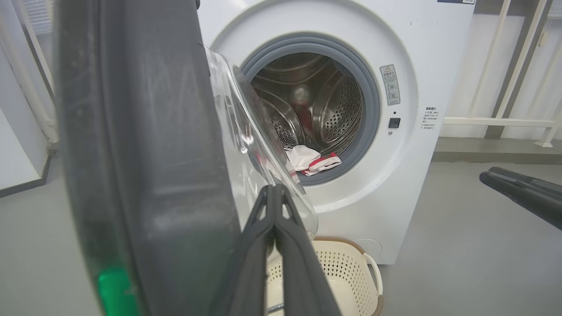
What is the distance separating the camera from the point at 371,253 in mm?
570

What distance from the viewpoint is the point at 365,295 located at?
482mm

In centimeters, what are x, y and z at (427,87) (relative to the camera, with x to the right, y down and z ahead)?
(26.8, -11.8, 38.1)

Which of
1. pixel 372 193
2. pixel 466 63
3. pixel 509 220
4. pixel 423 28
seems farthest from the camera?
pixel 466 63

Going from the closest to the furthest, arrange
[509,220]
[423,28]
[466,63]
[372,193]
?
[423,28] → [372,193] → [509,220] → [466,63]

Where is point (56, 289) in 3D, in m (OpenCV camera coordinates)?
(-0.624, 0.384, 0.543)

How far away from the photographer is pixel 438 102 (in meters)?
0.390

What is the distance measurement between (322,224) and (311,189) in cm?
10.0

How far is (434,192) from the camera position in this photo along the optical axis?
895 millimetres

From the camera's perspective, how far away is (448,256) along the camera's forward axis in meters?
0.622

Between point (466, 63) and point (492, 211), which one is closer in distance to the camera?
point (492, 211)

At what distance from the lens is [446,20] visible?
1.095 feet

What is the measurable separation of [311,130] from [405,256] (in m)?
0.504

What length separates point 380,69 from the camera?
38.8 cm

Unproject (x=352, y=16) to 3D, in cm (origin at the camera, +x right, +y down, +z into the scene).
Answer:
(12.2, -22.8, 35.2)

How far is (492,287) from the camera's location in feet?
1.728

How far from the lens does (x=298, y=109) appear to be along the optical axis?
775 mm

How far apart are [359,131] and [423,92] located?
13.7 cm

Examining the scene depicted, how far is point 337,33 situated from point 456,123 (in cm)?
111.2

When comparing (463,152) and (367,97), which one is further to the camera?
(463,152)

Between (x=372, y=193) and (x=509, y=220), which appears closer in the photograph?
(x=372, y=193)

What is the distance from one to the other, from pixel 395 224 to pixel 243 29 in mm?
549

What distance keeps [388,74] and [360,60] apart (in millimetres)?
60
